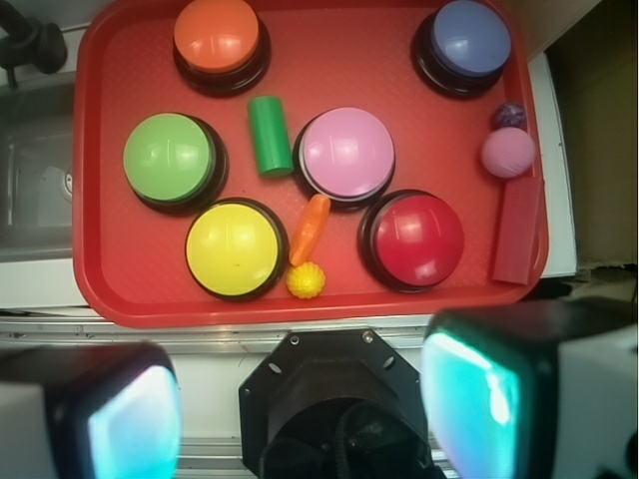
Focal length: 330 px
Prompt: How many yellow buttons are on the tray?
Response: There is one yellow button on the tray.

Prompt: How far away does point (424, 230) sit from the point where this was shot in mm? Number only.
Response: 287

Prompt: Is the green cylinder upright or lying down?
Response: Lying down

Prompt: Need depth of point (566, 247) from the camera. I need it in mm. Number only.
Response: 338

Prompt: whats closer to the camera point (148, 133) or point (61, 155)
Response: point (148, 133)

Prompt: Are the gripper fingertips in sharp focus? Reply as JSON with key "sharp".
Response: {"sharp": false}

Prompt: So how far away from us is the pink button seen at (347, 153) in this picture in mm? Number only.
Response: 299

